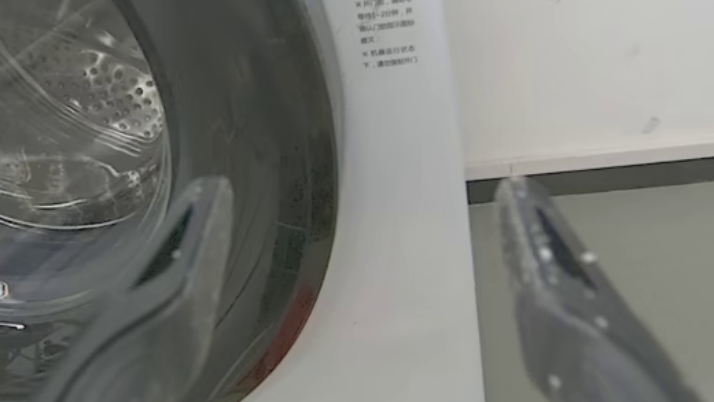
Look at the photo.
Figure out whether pixel x=619, y=207 or pixel x=378, y=203 is nearer the camera. Reply in plain English. Answer: Between pixel x=378, y=203 and pixel x=619, y=207, the one that comes first in depth is pixel x=378, y=203.
Farther one, pixel x=500, y=148 or pixel x=87, y=187? Reply in plain English. Answer: Between pixel x=500, y=148 and pixel x=87, y=187, the greater distance from the camera belongs to pixel x=500, y=148.
the camera and pixel x=479, y=2 less than 170 centimetres apart? (Y/N) Answer: Y
Measure pixel x=80, y=15 to pixel x=378, y=203, straight line. Reply in plain English. Answer: Measured in 3D, the distance from pixel x=80, y=15 to pixel x=378, y=203 is 21.4 centimetres.
Kindly provide the distance between pixel x=619, y=207 and pixel x=125, y=131. Reply in plain English. Answer: The actual distance between pixel x=619, y=207 and pixel x=125, y=131 is close to 79.9 centimetres.
Measure pixel x=500, y=148 to pixel x=87, y=187, straight line. Reply in plain English. Answer: The vector from pixel x=500, y=148 to pixel x=87, y=187 has a length of 71.9 centimetres.
